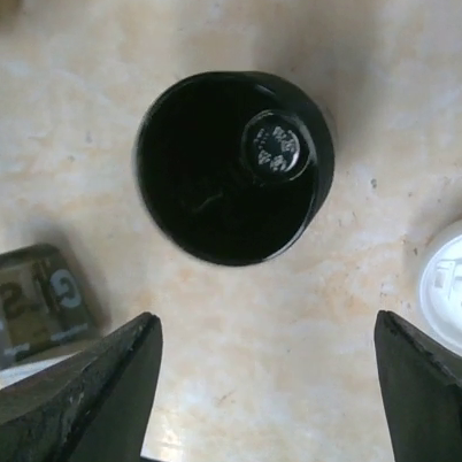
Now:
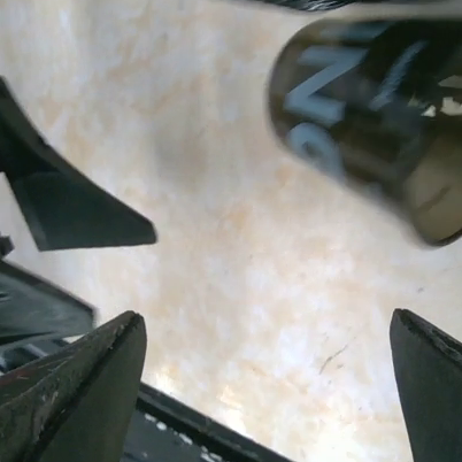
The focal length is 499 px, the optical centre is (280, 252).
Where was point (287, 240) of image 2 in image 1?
[189, 318]
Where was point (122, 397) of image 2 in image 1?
on the gripper
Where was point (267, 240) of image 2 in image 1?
[171, 317]
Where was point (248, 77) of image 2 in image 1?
hidden
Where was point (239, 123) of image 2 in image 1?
[145, 233]
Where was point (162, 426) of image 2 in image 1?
out of view
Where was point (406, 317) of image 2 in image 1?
on the gripper
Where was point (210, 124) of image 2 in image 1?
[118, 231]
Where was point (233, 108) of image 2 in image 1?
[140, 222]
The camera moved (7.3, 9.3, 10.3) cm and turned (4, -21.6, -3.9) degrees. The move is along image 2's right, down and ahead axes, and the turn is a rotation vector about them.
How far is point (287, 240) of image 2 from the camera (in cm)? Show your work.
In image 1: (189, 318)
Lens distortion: small
Without the rotation = (189, 318) rotated by (-4, 21.6, 3.9) degrees = (374, 354)
Parallax in y = 354 - 240 = 114 px
Pixels from centre = 354 - 252 = 102 px
Depth = (focal length * move down - pixels from centre * move ahead) / parallax = (499 * 9.3 - 102 * 10.3) / 114 = (4640.7 - 1050.6) / 114 = 3590.1 / 114 = 31.5 cm
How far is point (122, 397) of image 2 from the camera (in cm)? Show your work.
In image 1: it moves with the camera, so can't triangulate
Estimated depth ~ 12.5 cm
